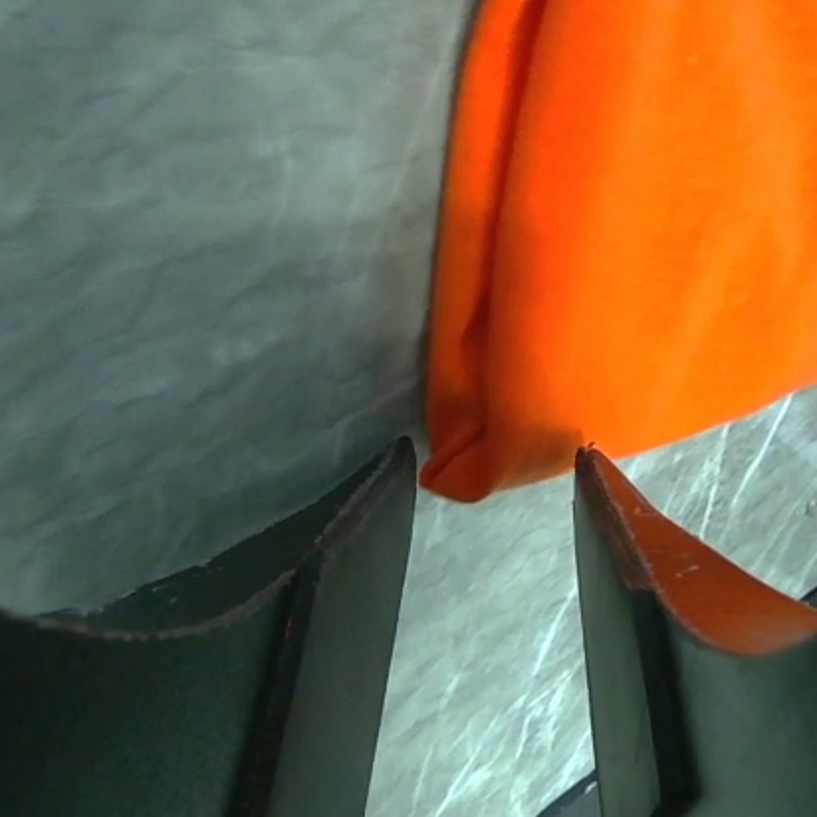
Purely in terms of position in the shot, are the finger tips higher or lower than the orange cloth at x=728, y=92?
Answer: The finger tips are lower in the shot.
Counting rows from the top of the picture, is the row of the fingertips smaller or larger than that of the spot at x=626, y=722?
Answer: The row number is smaller for the fingertips.
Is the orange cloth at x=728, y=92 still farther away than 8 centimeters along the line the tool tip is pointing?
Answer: No
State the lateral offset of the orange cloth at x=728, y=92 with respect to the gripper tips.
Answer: Around 4.6 centimeters to the right.
